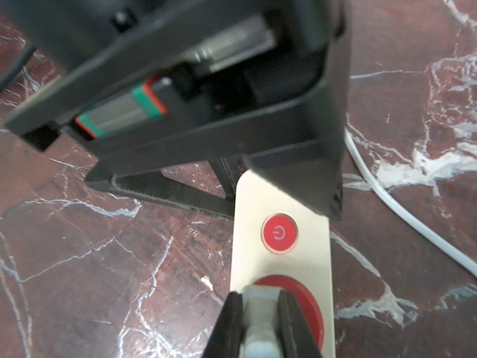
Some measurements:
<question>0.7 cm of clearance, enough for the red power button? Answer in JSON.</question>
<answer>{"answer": false}</answer>
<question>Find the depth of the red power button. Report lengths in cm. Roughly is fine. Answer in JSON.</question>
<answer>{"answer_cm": 12}</answer>
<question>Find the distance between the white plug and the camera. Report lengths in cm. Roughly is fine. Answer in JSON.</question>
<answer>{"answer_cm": 8}</answer>
